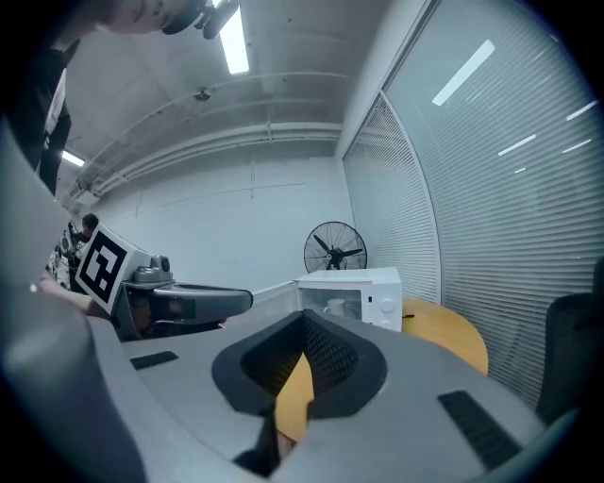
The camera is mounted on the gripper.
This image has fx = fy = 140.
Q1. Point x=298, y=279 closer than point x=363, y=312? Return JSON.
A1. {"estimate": false}

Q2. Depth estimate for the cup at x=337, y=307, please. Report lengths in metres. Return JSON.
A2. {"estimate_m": 0.56}

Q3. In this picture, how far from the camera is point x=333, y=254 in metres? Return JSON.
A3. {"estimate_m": 1.51}

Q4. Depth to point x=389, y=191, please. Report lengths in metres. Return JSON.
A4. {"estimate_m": 1.04}

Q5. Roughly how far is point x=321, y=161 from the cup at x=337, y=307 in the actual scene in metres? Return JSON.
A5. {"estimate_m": 2.15}

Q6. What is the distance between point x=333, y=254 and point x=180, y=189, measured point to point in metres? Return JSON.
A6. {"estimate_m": 2.61}

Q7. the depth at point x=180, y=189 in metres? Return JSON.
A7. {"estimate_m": 1.88}

